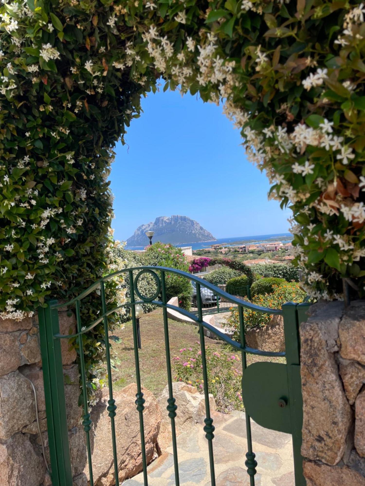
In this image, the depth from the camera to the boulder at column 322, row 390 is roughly 1.428 m.
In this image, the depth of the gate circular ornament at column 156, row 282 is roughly 1.709 m.
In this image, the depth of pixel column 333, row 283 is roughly 1.475 m.
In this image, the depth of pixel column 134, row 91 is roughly 1.982 m.
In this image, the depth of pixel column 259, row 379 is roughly 1.582 m.
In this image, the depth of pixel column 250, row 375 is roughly 1.592 m.
